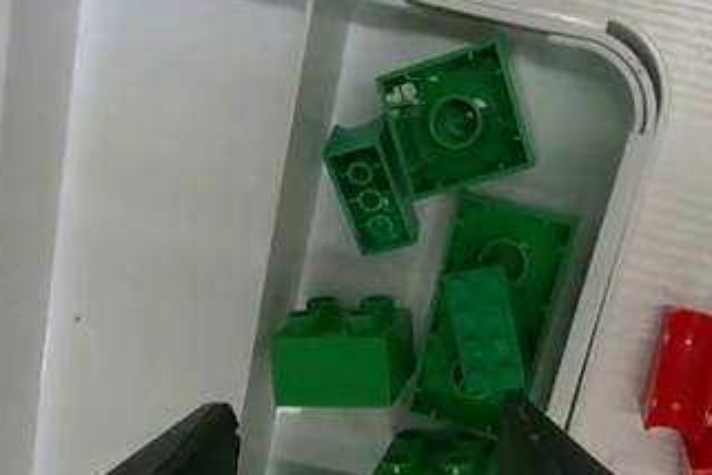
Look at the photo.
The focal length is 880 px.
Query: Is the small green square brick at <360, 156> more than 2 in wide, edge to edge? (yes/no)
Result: no
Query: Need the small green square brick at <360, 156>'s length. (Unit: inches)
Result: 1.4 in
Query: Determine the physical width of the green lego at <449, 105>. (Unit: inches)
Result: 1.2 in
